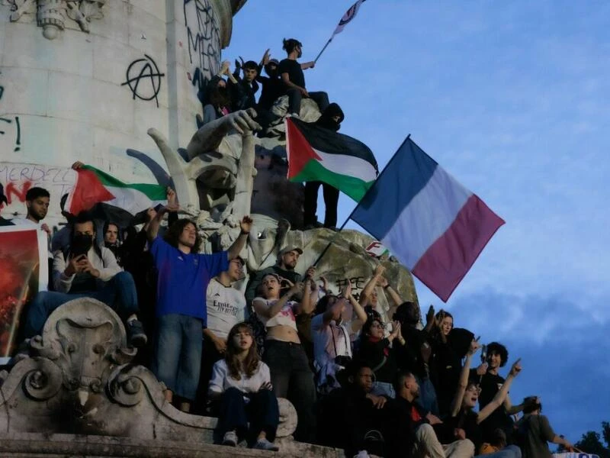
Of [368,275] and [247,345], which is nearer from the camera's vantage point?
[247,345]

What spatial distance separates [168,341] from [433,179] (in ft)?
23.7

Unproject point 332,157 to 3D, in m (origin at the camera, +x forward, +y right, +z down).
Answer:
(23.11, 0.41, -1.08)

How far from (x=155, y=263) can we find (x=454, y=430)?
13.2ft

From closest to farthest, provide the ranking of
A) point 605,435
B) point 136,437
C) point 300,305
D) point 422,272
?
1. point 136,437
2. point 300,305
3. point 422,272
4. point 605,435

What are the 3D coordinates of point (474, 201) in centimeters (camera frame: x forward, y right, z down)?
(2253, 251, -41)

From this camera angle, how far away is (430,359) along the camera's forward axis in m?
19.0

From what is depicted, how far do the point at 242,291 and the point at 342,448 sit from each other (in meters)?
5.60

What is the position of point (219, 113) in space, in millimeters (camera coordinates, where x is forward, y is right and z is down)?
(24484, -1367, -1857)

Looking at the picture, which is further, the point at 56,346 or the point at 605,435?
the point at 605,435

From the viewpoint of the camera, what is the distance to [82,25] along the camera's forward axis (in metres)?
23.0

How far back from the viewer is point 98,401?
1554 cm

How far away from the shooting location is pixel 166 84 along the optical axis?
23.8 metres

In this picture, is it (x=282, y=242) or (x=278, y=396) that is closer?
(x=278, y=396)

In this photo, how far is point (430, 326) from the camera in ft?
63.6

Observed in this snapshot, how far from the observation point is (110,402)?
51.2 ft

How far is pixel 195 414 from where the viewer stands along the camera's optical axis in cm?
1600

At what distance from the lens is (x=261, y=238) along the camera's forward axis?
22781 millimetres

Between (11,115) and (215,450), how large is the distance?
8.58m

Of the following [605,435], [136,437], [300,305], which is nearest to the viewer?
[136,437]

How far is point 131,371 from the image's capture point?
15.7 meters

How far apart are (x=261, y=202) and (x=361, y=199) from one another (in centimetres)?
325

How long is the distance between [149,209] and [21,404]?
356 cm
